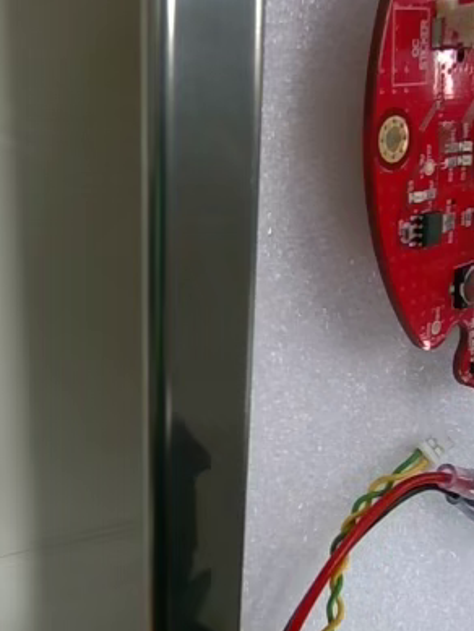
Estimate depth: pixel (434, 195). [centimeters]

about 13.9 cm

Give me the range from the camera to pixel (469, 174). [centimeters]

about 14.3 cm

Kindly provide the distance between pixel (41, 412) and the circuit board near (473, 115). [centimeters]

about 10.6 cm

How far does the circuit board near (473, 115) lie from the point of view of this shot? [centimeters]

about 14.0 cm

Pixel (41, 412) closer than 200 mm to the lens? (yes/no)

yes

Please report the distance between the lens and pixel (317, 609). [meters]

about 0.165 m

